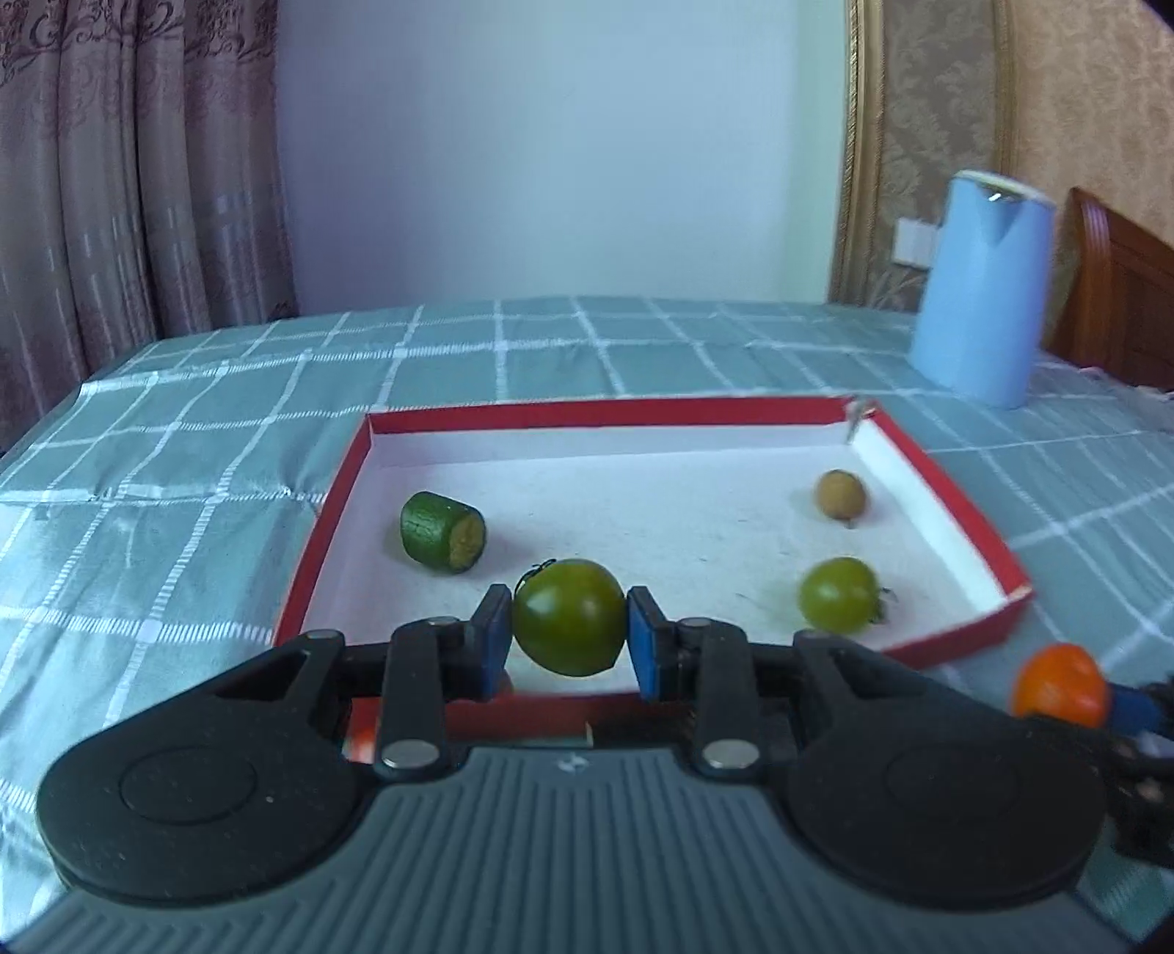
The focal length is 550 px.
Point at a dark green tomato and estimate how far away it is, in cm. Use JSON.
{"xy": [569, 617], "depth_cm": 13.9}
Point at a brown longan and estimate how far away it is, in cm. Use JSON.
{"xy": [841, 496], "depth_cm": 26.8}
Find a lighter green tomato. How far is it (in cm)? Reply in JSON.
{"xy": [839, 595], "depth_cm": 19.9}
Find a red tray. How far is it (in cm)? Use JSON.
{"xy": [947, 485], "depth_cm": 25.7}
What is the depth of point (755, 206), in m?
1.00
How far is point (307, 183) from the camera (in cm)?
105.2
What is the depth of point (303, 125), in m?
0.97
